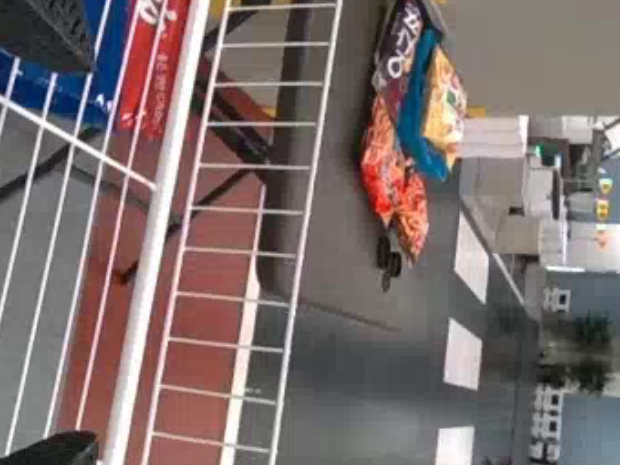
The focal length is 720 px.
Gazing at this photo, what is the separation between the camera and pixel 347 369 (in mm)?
3579

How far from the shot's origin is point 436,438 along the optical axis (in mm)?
5498

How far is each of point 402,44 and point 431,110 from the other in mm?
144

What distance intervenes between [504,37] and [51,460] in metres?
1.86

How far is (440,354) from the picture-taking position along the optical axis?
5548mm

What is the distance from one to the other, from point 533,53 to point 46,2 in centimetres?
191.5

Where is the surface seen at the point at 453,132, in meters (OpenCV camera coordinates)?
(0.303, -0.211, 1.498)

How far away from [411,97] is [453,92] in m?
0.11

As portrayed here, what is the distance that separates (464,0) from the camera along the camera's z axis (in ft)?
5.58

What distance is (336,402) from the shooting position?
3455 millimetres

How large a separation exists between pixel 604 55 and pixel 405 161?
0.75 m

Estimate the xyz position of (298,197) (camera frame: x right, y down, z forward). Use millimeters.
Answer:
(-15, -51, 1073)

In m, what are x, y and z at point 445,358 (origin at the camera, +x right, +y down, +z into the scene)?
(1.097, 1.016, 5.691)

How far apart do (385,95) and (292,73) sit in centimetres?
33.6

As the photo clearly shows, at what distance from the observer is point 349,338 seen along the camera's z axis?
11.784 ft

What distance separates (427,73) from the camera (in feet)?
4.76

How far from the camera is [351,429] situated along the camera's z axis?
3669 millimetres

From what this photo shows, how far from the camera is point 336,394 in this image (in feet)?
11.32
